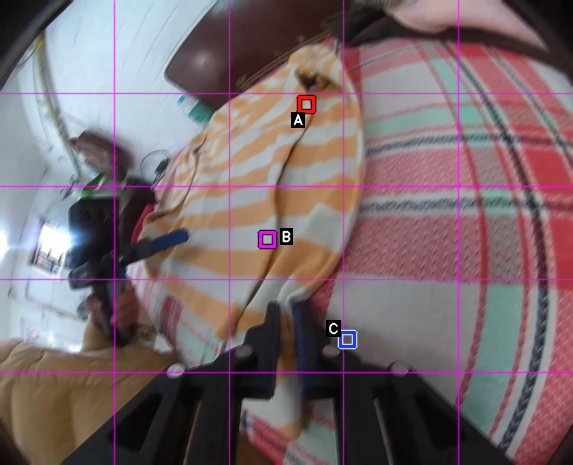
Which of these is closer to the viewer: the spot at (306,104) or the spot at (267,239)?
the spot at (267,239)
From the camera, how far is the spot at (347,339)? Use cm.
approximately 11.0 cm
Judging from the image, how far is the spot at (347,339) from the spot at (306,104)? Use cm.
approximately 22.9 cm
